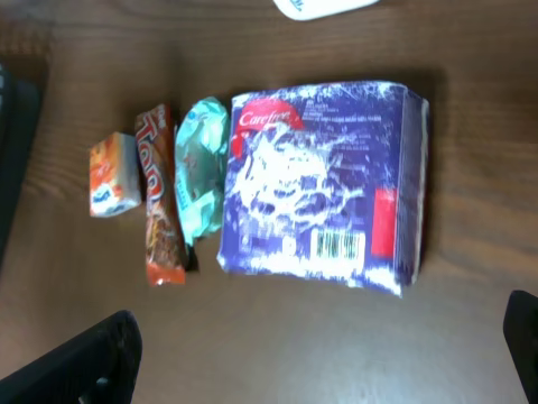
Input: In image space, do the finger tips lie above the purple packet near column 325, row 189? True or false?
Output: False
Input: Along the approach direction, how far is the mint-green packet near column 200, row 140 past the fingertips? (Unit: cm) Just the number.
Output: 21.2
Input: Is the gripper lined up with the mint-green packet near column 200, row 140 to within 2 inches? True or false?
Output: False
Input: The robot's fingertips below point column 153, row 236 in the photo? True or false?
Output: True
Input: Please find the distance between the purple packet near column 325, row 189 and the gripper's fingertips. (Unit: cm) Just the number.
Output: 12.1
